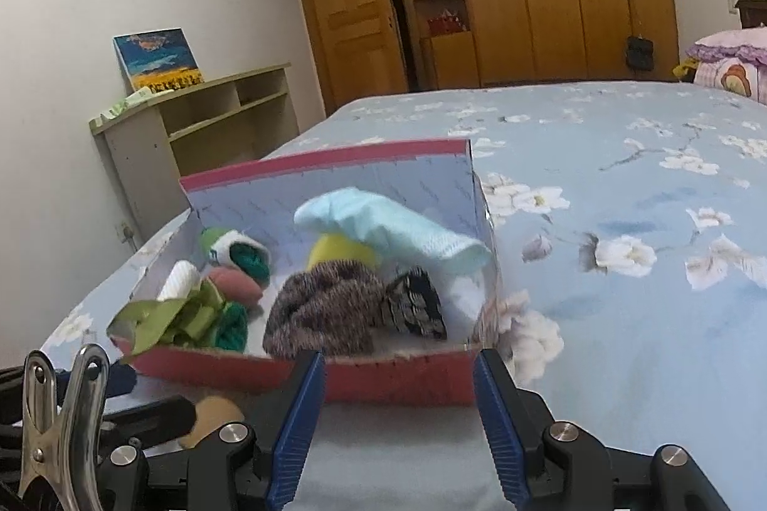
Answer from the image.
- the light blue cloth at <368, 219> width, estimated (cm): 3.6
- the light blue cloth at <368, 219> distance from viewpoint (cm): 22.8
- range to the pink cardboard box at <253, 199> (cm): 33.4
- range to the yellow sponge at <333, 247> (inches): 10.9
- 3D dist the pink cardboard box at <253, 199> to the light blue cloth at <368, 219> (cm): 16.1
